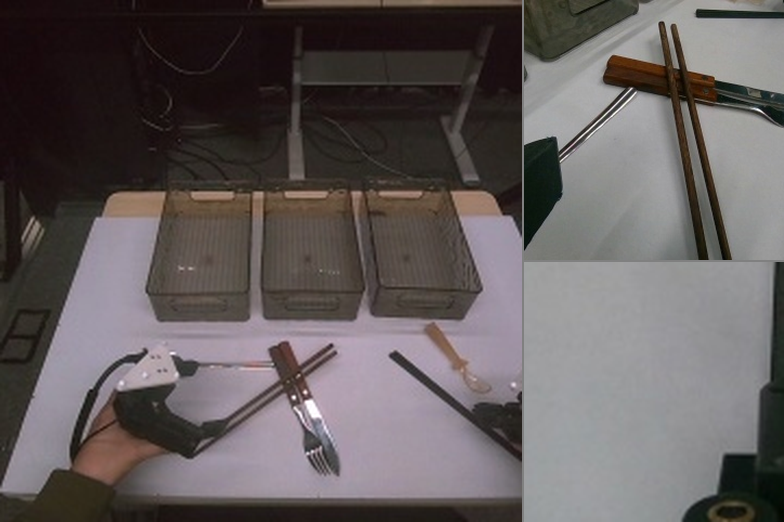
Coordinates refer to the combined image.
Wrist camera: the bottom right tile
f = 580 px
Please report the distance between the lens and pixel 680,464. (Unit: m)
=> 0.12
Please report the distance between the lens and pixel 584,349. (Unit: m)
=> 0.13
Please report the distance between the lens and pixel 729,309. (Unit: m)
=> 0.13
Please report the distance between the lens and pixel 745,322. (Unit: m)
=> 0.13
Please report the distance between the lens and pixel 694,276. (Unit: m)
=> 0.13
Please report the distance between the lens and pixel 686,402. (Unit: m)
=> 0.12
